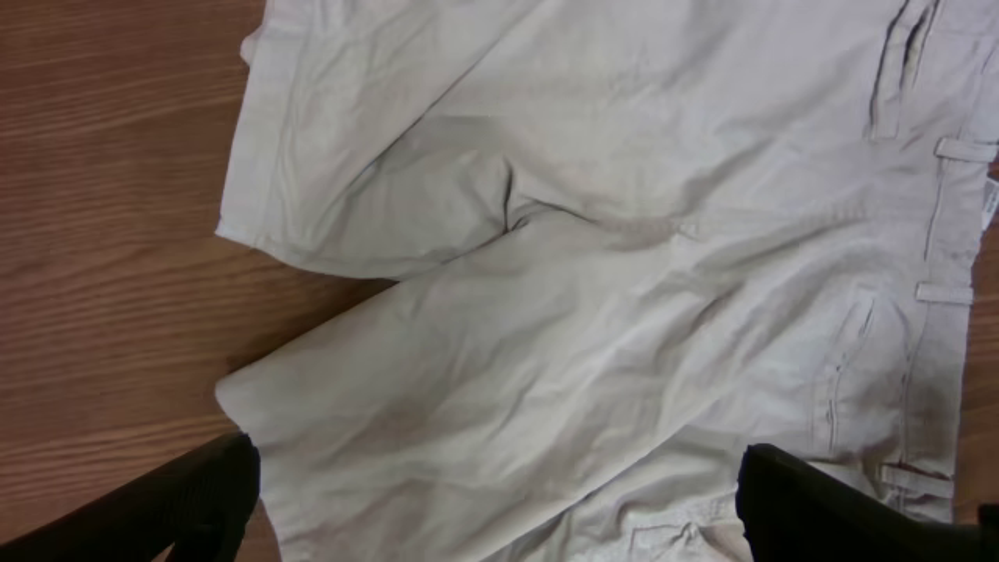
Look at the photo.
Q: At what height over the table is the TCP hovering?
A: Roughly 10.5 in
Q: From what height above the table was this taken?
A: Roughly 14.1 in
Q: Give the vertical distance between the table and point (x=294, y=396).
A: Roughly 0.0 in
